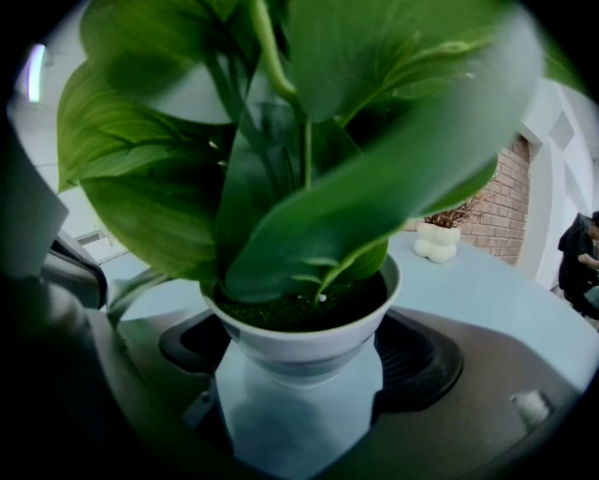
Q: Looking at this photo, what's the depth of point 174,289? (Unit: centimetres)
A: 17.5 cm
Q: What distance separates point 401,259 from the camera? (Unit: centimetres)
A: 25.9 cm
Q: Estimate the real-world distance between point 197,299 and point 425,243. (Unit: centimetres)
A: 42.4 cm
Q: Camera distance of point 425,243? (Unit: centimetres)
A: 24.7 cm
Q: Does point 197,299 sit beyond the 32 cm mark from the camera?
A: no
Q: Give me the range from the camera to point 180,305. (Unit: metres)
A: 0.145 m
